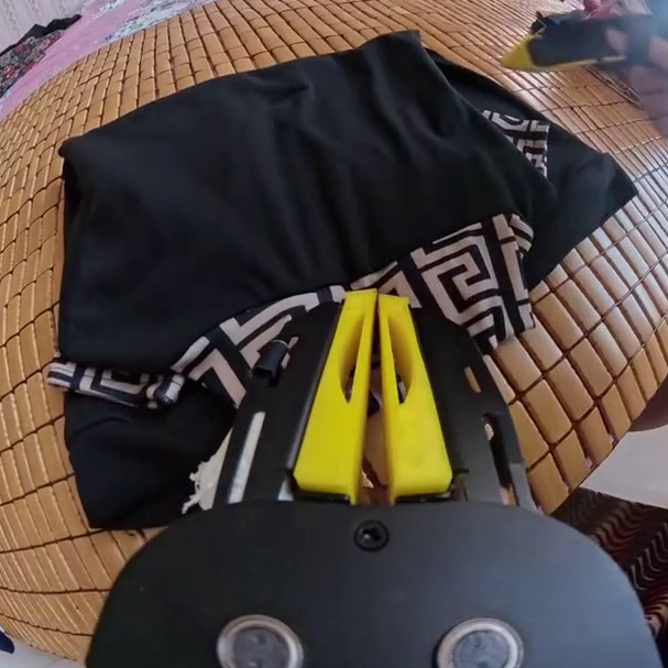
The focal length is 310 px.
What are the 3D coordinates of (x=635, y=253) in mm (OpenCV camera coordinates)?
(296, -70, 203)

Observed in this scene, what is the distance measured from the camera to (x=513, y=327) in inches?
7.61

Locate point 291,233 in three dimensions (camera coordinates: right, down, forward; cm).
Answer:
(-3.3, -7.2, 21.8)

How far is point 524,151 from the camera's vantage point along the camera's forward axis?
0.744 feet

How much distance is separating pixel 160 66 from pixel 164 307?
1.306 ft

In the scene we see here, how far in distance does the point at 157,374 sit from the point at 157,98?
33.9 cm

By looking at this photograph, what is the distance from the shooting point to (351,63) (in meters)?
0.268

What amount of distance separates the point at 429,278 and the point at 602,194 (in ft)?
0.716

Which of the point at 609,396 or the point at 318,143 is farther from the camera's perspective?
the point at 318,143

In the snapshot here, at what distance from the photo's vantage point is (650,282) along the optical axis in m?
0.195

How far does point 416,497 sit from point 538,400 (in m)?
0.170

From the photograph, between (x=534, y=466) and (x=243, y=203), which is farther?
(x=243, y=203)

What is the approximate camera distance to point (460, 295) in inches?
7.88

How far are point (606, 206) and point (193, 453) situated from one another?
41.3 centimetres

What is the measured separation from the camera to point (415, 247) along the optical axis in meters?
0.212

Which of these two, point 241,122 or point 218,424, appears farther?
point 241,122

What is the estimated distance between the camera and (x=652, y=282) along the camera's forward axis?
19.5 centimetres

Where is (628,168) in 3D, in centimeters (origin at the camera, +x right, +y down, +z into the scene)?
(36.4, -19.7, 23.1)

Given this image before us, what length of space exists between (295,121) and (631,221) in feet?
1.193

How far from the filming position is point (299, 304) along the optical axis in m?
0.205

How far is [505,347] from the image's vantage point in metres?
0.194
